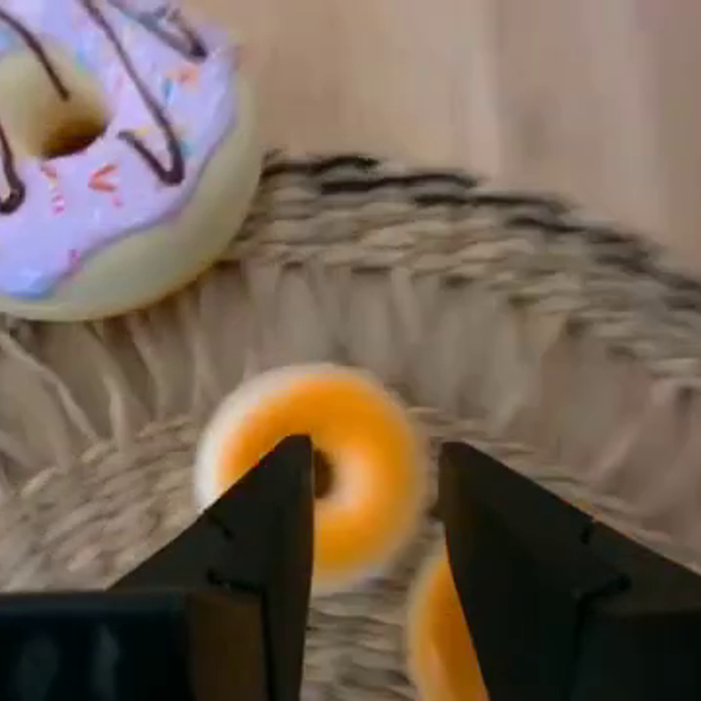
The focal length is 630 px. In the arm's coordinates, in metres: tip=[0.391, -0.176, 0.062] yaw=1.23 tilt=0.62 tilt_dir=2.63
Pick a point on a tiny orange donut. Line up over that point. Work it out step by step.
Tiny orange donut: at (324, 402)
Spot straight below the gripper: (358, 479)
Gap right in the picture ≈ -0.008 m
Gap up in the picture ≈ 0.016 m
Picture right, in the arm's axes = (cos(yaw), sin(yaw)) = (cos(1.23), sin(1.23)) = (0.334, 0.942)
Picture up, in the arm's axes = (-sin(yaw), cos(yaw)) = (-0.942, 0.334)
Move = gap right · picture right + gap up · picture up = -0.008 · (0.334, 0.942) + 0.016 · (-0.942, 0.334) = (-0.018, -0.002) m
Target = tip + move = (0.391, -0.176) + (-0.018, -0.002) = (0.373, -0.178) m
Distance to move = √((-0.018)² + (-0.002)²) = 0.018 m
Lined up already (within 0.02 m)? 0.018 < 0.02, so yes
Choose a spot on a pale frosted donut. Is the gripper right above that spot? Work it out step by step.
Pale frosted donut: at (69, 154)
Spot straight below the gripper: (358, 479)
Gap right in the picture ≈ -0.066 m
Gap up in the picture ≈ 0.071 m
Picture right, in the arm's axes = (cos(yaw), sin(yaw)) = (cos(1.23), sin(1.23)) = (0.334, 0.942)
Picture up, in the arm's axes = (-sin(yaw), cos(yaw)) = (-0.942, 0.334)
Move = gap right · picture right + gap up · picture up = -0.066 · (0.334, 0.942) + 0.071 · (-0.942, 0.334) = (-0.089, -0.038) m
Target = tip + move = (0.391, -0.176) + (-0.089, -0.038) = (0.302, -0.214) m
Distance to move = √((-0.089)² + (-0.038)²) = 0.097 m
Lined up (within 0.02 m)? 0.097 ≥ 0.02, so no
